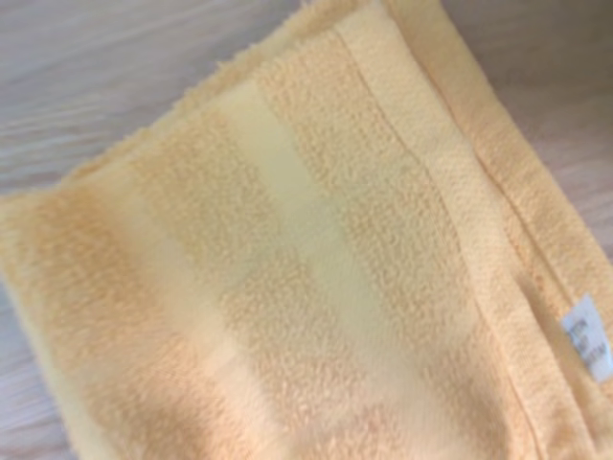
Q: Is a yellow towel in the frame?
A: yep
